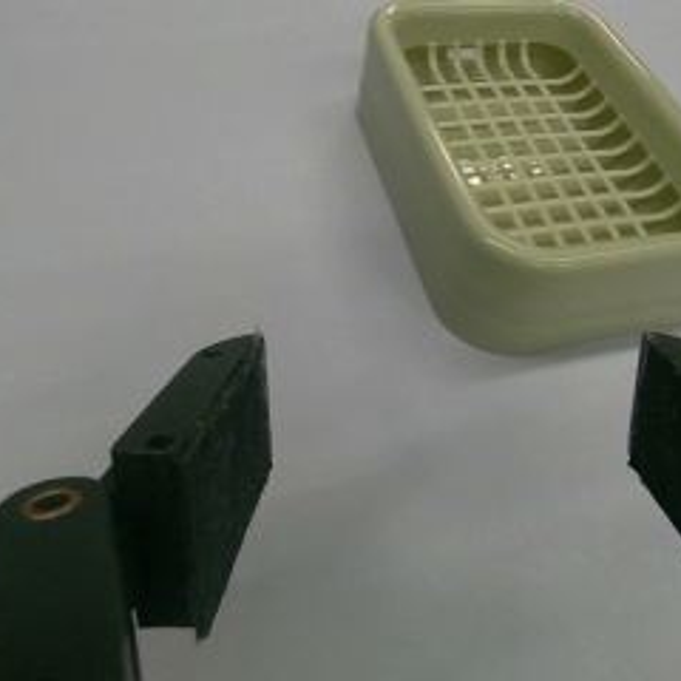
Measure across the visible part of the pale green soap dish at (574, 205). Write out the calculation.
Physical size ≈ 9.0 cm
Opposite edges: (397, 218), (676, 107)
Size in the image = √((676 − 397)² + (218 − 107)²) = 300 px
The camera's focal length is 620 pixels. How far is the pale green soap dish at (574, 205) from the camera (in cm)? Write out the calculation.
Depth = focal length × physical size ÷ size in the image = 620 × 9.0 ÷ 300 = 18.6 cm
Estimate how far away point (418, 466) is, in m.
0.141
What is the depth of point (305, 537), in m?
0.129
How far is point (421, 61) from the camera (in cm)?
20.9
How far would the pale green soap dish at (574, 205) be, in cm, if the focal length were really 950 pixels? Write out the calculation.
Depth = focal length × physical size ÷ size in the image = 950 × 9.0 ÷ 300 = 28.5 cm
